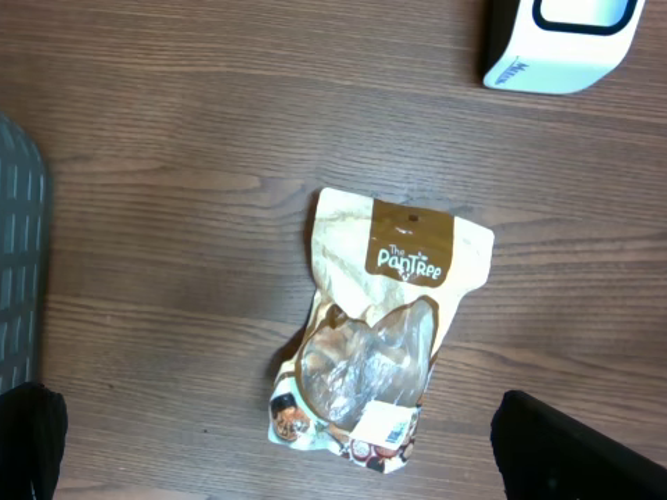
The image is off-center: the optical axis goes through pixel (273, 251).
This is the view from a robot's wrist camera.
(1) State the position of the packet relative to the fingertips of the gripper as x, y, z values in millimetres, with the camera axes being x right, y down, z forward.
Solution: (99, -30, 257)
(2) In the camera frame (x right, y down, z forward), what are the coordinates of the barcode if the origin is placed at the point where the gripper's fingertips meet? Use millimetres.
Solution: (103, 117, 277)
